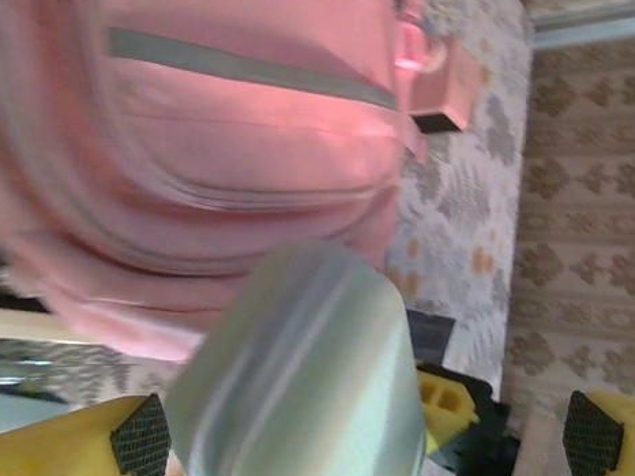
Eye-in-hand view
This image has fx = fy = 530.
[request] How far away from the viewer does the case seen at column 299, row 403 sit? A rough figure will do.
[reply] Approximately 0.13 m
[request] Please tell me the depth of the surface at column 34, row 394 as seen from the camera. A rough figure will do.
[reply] Approximately 0.23 m
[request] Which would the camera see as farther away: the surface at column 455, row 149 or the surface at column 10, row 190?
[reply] The surface at column 455, row 149
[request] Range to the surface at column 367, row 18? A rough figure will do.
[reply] Approximately 0.33 m
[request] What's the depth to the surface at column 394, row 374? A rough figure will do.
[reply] Approximately 0.16 m
